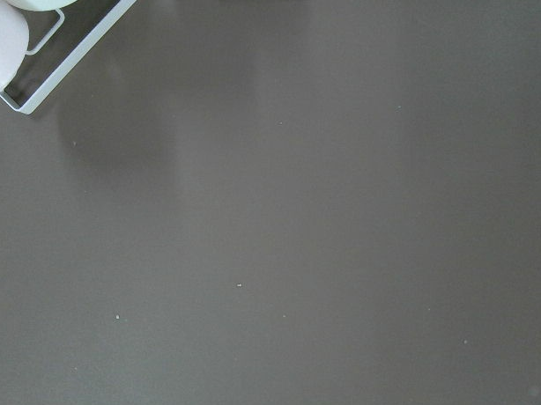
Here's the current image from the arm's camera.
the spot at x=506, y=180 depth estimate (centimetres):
34
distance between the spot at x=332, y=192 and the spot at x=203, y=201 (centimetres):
11
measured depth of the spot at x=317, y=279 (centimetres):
35
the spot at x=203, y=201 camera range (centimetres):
35
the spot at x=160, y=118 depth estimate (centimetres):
35
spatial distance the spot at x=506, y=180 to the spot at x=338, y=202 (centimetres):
14
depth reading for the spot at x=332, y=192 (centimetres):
34
